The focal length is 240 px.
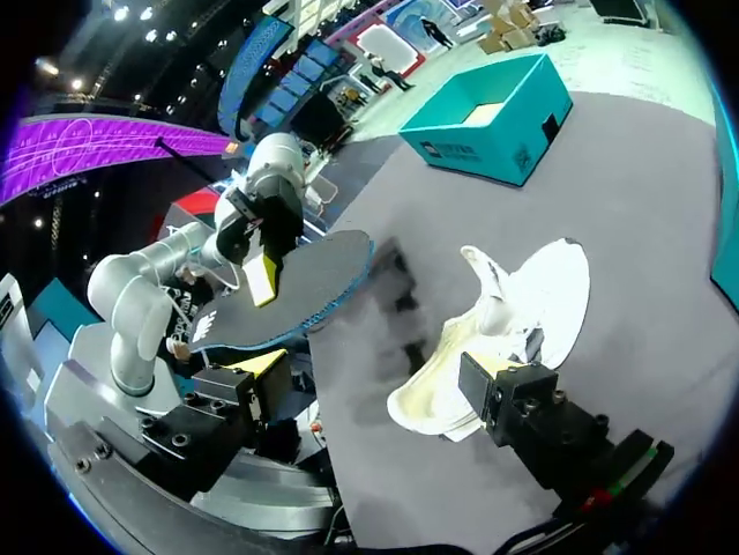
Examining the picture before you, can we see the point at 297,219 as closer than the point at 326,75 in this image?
Yes

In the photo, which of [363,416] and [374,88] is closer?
[363,416]

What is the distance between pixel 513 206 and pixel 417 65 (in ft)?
25.372

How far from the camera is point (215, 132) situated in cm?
560.5

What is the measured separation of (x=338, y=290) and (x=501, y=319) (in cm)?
12.7

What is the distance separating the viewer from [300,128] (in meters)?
6.249

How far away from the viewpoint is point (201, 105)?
4.863 meters

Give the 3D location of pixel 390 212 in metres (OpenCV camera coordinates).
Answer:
(0.048, -0.156, 0.701)

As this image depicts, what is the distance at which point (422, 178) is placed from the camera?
66.8 cm

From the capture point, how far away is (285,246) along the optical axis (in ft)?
0.865

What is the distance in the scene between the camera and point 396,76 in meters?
5.338

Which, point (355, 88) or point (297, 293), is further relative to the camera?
point (355, 88)

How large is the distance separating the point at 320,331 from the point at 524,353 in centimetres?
54.3

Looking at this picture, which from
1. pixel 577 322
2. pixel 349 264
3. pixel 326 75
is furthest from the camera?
pixel 326 75

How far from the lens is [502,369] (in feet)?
0.271

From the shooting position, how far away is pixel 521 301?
195 mm

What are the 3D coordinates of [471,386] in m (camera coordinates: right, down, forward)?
(0.045, 0.056, 0.096)

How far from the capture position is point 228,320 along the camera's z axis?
7.61 inches

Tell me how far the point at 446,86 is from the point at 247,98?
297.07 inches

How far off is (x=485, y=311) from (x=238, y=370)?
0.508 ft

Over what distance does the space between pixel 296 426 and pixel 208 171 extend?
25.398ft

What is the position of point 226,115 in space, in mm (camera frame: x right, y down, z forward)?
(-4463, -4565, 5384)

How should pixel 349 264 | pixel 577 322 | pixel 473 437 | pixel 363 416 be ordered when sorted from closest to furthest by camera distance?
pixel 349 264 → pixel 577 322 → pixel 473 437 → pixel 363 416
